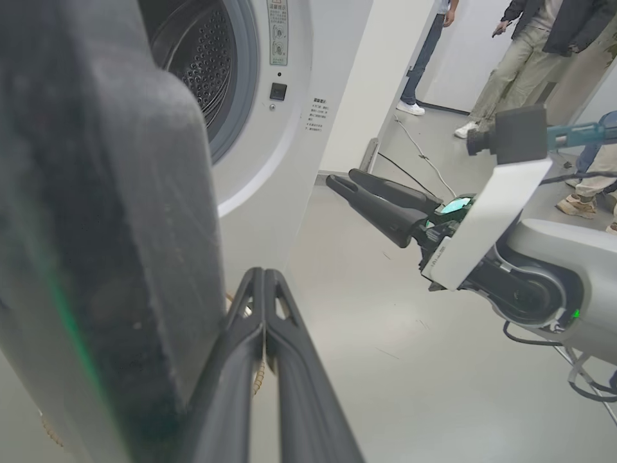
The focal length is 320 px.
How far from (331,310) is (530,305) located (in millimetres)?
598

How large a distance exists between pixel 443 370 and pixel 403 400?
150 mm

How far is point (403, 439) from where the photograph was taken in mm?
593

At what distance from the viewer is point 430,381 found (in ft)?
2.353

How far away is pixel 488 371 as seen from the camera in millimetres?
787

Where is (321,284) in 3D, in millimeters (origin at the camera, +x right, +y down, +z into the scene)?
(33, 145, 859)

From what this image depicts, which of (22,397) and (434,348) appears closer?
(22,397)

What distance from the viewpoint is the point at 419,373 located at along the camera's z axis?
730mm

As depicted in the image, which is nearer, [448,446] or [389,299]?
[448,446]

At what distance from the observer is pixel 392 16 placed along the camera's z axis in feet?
3.050

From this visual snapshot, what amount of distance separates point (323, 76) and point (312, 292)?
0.554 metres

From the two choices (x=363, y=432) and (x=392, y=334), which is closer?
(x=363, y=432)

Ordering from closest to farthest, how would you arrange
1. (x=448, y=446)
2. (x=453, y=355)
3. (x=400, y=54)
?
(x=448, y=446) < (x=453, y=355) < (x=400, y=54)

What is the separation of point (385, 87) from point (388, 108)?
8.5cm

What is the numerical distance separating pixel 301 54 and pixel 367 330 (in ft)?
2.062

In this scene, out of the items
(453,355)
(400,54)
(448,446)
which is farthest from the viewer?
(400,54)

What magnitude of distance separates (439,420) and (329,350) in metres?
0.245

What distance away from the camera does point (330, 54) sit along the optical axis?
0.389m

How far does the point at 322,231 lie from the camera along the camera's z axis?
105.9cm

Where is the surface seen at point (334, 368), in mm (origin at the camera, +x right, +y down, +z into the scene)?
(53, 288, 668)

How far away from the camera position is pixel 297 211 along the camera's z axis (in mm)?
545

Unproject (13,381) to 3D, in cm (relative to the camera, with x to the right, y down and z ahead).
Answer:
(-49.1, 25.4, 45.2)

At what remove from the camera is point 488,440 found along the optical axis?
2.115 feet
